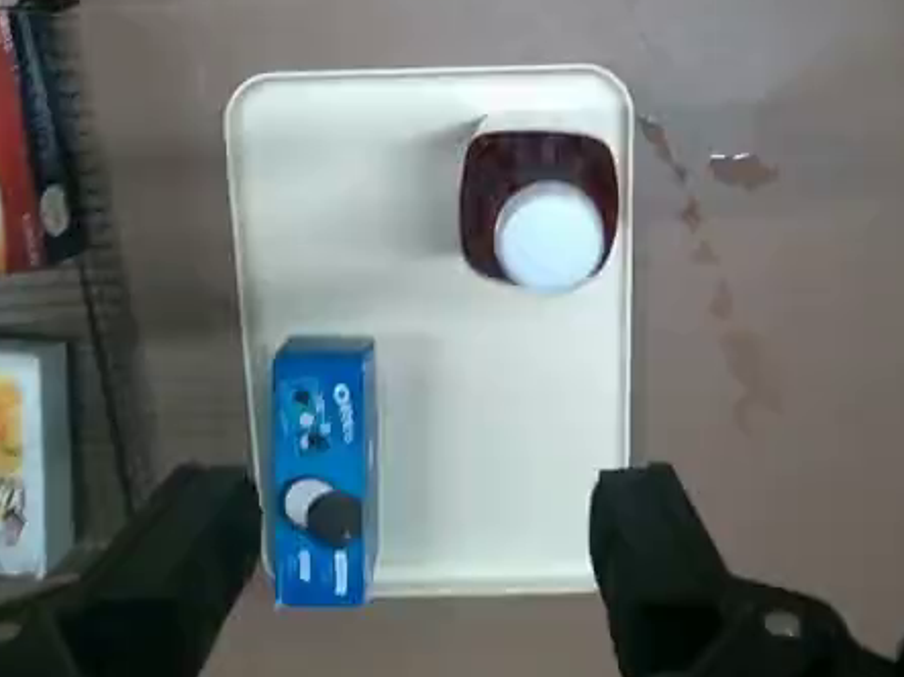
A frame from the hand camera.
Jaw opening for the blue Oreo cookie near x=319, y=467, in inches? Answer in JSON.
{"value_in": 2.6}
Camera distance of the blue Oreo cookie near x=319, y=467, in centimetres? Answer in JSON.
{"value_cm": 51.2}
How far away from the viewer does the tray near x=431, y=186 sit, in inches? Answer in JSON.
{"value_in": 21.1}
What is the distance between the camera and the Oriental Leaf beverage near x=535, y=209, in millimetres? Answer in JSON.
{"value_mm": 287}
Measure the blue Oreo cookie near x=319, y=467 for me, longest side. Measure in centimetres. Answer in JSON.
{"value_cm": 18.1}
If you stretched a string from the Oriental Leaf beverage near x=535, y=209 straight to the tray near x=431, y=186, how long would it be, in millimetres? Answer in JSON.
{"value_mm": 256}
